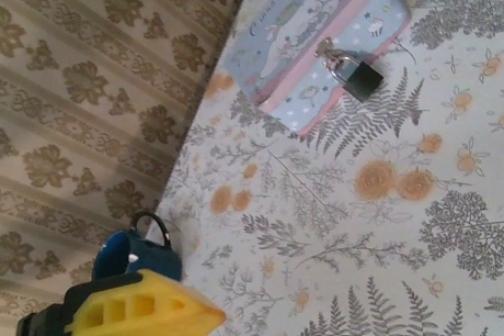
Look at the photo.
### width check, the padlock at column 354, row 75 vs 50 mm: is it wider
no

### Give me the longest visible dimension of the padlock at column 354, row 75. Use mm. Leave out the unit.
69

